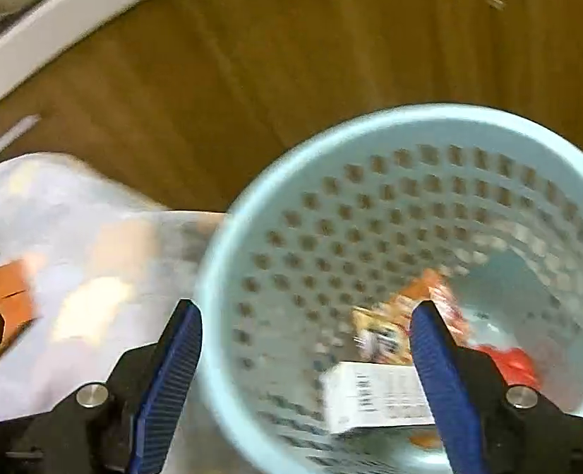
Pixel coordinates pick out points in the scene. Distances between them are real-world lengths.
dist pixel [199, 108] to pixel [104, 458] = 485 millimetres
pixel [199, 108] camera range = 503 millimetres
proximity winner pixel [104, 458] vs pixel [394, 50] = Pixel [104, 458]
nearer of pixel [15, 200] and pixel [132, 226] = Pixel [132, 226]
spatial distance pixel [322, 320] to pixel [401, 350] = 80 millimetres
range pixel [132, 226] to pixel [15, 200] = 169 millimetres
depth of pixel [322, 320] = 392 millimetres
